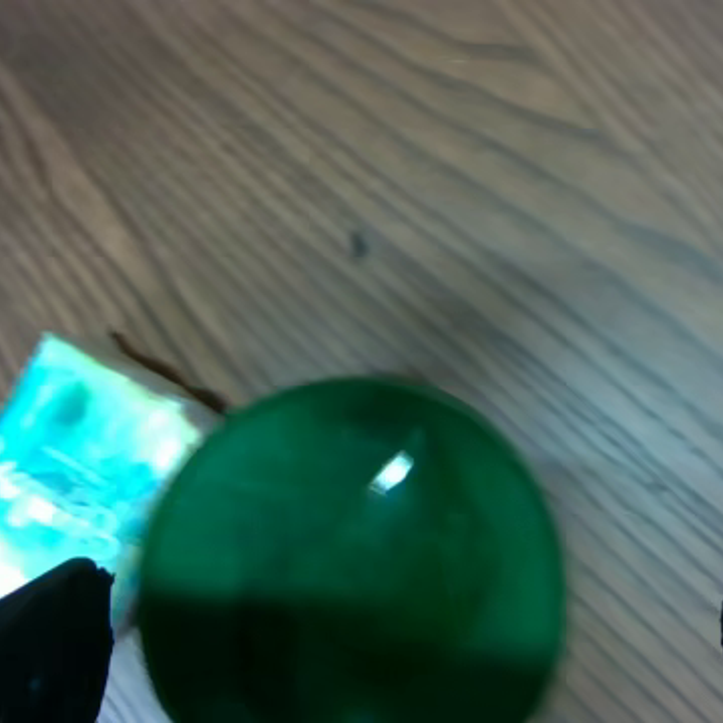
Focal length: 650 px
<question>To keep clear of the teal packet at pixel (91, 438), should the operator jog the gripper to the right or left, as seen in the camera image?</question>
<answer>right</answer>
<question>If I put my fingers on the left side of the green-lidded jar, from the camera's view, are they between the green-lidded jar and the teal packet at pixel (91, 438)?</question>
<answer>yes</answer>
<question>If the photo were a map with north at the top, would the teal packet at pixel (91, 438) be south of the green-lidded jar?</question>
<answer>no</answer>
